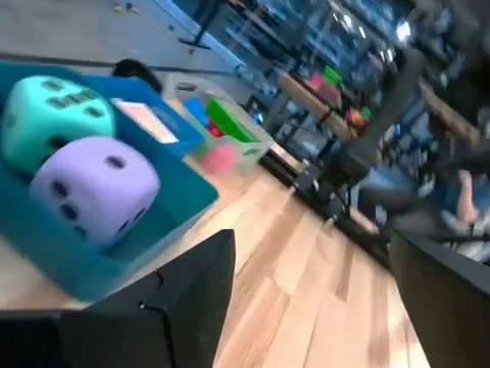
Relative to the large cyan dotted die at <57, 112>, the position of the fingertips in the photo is lower.
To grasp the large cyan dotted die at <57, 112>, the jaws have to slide left.
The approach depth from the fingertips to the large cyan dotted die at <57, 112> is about 0.214m.
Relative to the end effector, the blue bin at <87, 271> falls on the left.
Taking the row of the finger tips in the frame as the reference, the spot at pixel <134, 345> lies below it.
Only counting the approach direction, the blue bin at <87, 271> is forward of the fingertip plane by 0.125m.
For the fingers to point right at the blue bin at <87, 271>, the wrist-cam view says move down.
